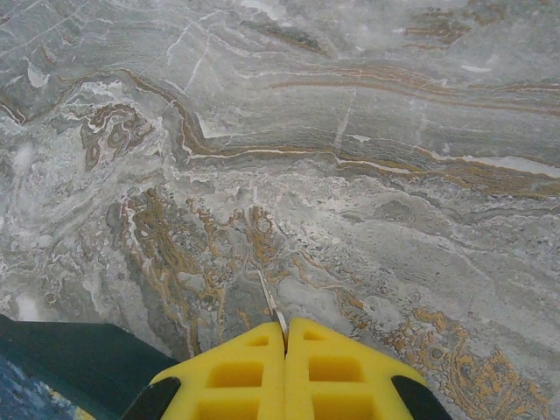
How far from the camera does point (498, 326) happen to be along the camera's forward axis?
139 millimetres

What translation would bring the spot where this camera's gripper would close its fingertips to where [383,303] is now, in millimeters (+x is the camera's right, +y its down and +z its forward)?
(44, 6, 58)

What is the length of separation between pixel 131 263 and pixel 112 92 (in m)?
0.12

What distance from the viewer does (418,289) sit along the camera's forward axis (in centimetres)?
15.0

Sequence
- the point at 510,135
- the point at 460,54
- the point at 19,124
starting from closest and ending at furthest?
1. the point at 510,135
2. the point at 460,54
3. the point at 19,124

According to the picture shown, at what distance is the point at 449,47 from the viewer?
0.19m

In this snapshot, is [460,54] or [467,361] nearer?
[467,361]

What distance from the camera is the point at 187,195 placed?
192mm

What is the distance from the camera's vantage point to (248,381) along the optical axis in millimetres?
74

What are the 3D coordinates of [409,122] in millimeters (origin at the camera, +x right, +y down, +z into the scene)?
(67, -46, 177)

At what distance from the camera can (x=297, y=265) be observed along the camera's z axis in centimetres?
16.5

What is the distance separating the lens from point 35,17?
28.1 cm

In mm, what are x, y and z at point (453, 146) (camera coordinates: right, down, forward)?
(85, -32, 168)

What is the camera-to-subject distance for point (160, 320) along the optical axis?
0.562 ft

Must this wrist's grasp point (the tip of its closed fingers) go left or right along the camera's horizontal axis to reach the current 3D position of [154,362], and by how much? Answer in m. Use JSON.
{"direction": "left", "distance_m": 0.053}

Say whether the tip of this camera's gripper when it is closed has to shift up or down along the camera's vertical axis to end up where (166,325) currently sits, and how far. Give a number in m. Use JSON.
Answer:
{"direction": "down", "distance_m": 0.022}

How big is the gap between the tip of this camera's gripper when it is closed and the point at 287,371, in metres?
0.03

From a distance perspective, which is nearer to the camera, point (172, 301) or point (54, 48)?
point (172, 301)

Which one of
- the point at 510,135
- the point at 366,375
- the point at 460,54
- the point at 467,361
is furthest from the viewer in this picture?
the point at 460,54

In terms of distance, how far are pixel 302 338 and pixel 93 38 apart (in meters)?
0.28

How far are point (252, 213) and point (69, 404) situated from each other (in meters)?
0.11

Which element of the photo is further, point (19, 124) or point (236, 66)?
point (19, 124)

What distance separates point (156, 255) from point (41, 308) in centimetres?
7.3

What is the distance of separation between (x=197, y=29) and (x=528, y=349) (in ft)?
0.85

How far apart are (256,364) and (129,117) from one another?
0.655 feet

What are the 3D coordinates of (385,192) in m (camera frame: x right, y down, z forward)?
(0.051, -0.009, 0.168)

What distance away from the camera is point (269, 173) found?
0.18m
